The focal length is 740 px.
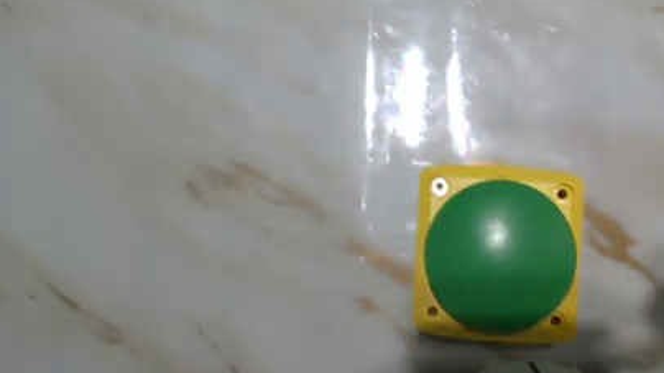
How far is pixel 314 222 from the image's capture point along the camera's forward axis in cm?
38.6

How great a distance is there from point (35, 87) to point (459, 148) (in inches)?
8.75

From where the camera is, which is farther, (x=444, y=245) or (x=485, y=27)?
(x=485, y=27)

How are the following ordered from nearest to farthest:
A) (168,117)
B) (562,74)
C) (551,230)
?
1. (551,230)
2. (562,74)
3. (168,117)

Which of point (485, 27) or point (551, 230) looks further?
point (485, 27)

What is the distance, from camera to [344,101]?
386 millimetres

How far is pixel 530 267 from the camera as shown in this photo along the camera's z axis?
28.9cm

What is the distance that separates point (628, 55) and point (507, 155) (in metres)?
0.079

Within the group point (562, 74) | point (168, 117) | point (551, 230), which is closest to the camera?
point (551, 230)

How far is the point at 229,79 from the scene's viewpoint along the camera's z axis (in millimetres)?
394

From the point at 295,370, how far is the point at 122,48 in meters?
0.189

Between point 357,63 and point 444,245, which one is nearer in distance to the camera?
point 444,245

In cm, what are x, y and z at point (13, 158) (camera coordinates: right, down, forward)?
(-16.4, -1.4, 40.7)

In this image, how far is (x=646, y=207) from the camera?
364 millimetres

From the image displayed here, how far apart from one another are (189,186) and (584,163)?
0.203m

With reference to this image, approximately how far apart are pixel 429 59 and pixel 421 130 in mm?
36

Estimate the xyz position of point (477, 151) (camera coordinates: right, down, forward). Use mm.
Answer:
(74, -18, 377)

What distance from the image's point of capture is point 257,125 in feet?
1.284

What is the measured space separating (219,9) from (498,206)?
189mm

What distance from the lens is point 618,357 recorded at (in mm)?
364

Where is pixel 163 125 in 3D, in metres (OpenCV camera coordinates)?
(-0.087, -0.031, 0.398)

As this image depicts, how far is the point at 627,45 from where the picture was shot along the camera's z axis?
0.368 metres

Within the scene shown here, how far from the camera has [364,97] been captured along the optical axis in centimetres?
38.5
